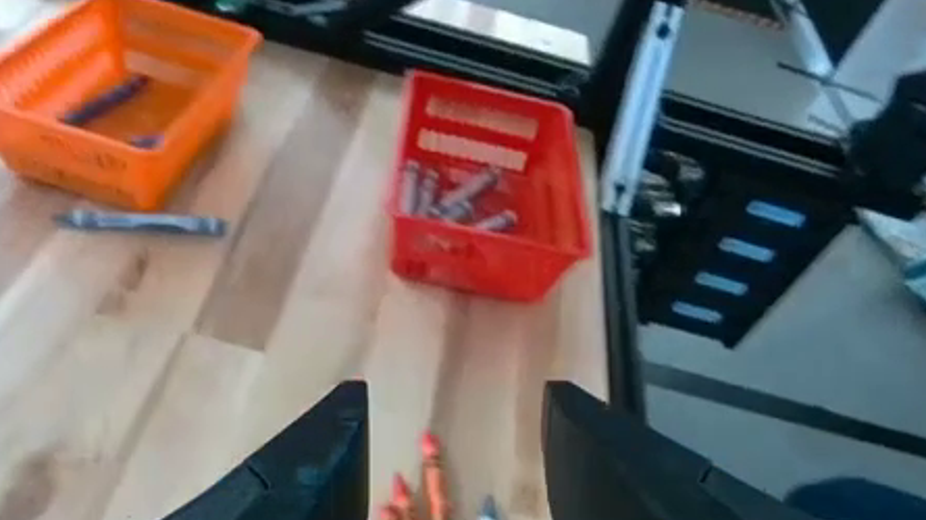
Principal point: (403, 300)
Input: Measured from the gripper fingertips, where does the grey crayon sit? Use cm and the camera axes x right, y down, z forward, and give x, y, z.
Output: (-15.7, -6.0, 26.6)
